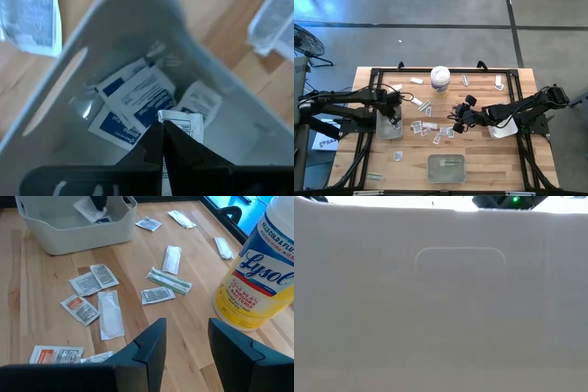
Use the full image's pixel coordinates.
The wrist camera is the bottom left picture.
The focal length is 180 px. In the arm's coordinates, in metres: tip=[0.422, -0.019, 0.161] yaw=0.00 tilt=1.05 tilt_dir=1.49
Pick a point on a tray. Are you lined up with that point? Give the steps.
Tray: pixel (61, 236)
Spot straight below the gripper: (164, 385)
Offset right in the image: about -0.194 m
Offset up in the image: about 0.217 m
Image right, in the arm's axes = (cos(yaw), sin(yaw)) = (cos(0.00), sin(0.00)) = (1.000, 0.000)
Image up, in the arm's axes = (-sin(yaw), cos(yaw)) = (0.000, 1.000)
Move = offset right * image right + offset up * image up = -0.194 * (1.000, 0.000) + 0.217 * (0.000, 1.000) = (-0.194, 0.217) m
Goal = tip + move = (0.422, -0.019) + (-0.194, 0.217) = (0.228, 0.198) m
Length of the move = sqrt((-0.194)^2 + 0.217^2) = 0.291 m
Lined up (within 0.02 m)? 0.291 >= 0.02, so no
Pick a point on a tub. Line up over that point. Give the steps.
Tub: pixel (85, 238)
Spot straight below the gripper: (164, 385)
Offset right in the image: about -0.163 m
Offset up in the image: about 0.236 m
Image right, in the arm's axes = (cos(yaw), sin(yaw)) = (cos(0.00), sin(0.00)) = (1.000, 0.000)
Image up, in the arm's axes = (-sin(yaw), cos(yaw)) = (0.000, 1.000)
Move = offset right * image right + offset up * image up = -0.163 * (1.000, 0.000) + 0.236 * (0.000, 1.000) = (-0.163, 0.236) m
Goal = tip + move = (0.422, -0.019) + (-0.163, 0.236) = (0.259, 0.217) m
Length of the move = sqrt((-0.163)^2 + 0.236^2) = 0.287 m
Lined up before the move (within 0.02 m)? 0.287 >= 0.02, so no
